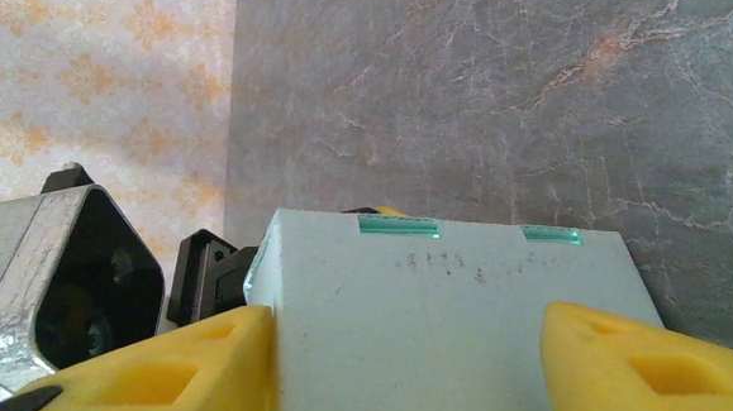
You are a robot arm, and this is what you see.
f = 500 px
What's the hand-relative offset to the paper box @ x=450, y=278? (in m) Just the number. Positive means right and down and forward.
(+0.008, -0.003, +0.010)
